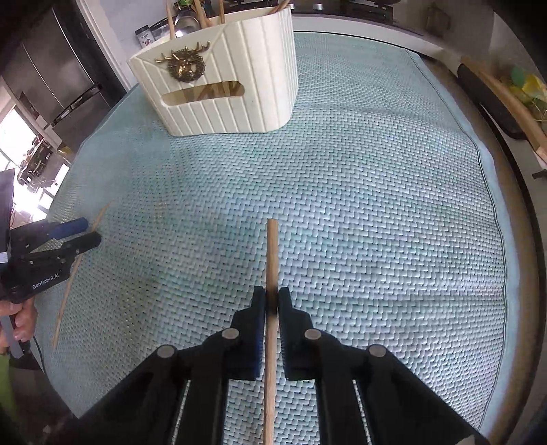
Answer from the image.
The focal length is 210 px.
what is distance of pixel (178, 95) to the camera
(Unit: metres) Return JSON. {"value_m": 0.169}
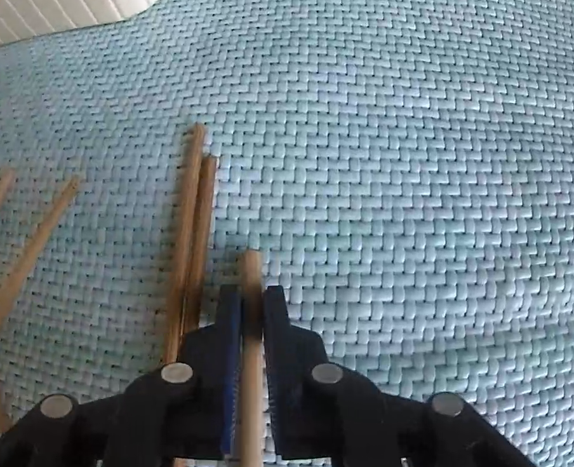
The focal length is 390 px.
what is distance of pixel (384, 3) to the camera
(Unit: metres) Return JSON. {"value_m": 0.160}
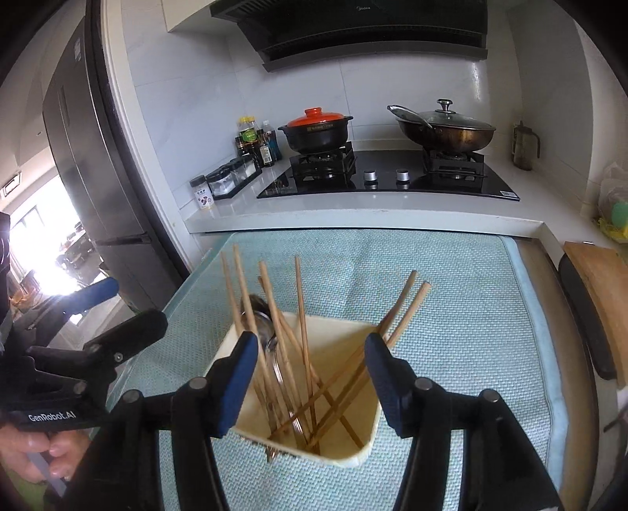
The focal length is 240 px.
what is distance of pixel (280, 160) to the camera
(Unit: metres) Return JSON. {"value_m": 1.028}
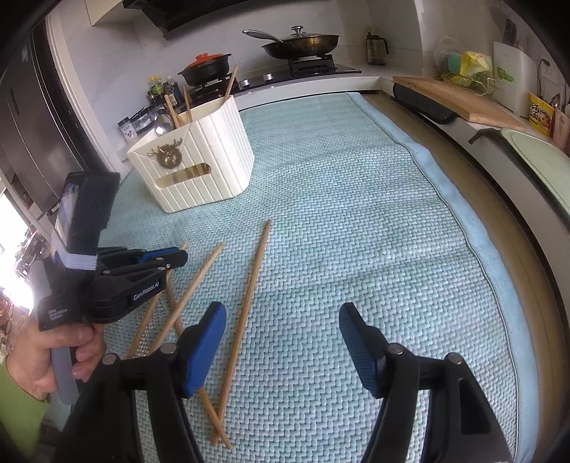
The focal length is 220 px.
what is distance of pixel (288, 102) to the camera
(Unit: metres) Return JSON. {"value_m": 0.557}
